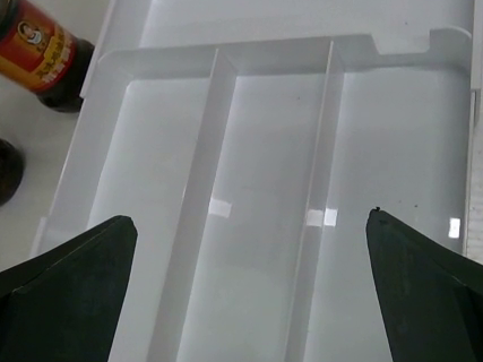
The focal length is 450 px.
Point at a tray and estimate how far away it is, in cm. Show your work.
Pixel: (283, 85)
Edges: (69, 153), (467, 167)
Size in the image = sqrt((467 - 69)^2 + (167 - 153)^2) = 398 px
Physical size: about 26.7 cm
Distance = focal length * physical size / size in the image = 450 * 26.7 / 398 = 30.2 cm
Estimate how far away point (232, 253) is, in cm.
28.6
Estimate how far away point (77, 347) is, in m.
0.10
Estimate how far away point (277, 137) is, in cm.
30.0
